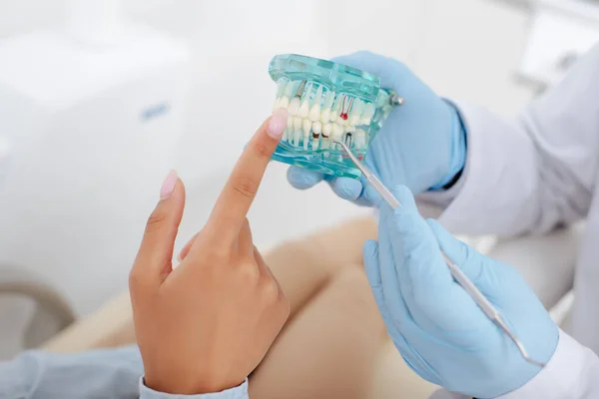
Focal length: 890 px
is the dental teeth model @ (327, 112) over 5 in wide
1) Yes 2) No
2)
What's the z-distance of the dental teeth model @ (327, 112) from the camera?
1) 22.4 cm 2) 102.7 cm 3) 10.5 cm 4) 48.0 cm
4)
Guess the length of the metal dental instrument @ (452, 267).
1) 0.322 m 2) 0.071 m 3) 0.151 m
3)
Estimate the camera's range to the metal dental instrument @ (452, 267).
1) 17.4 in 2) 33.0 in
1)
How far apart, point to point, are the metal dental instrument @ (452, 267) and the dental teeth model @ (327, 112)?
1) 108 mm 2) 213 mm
1)
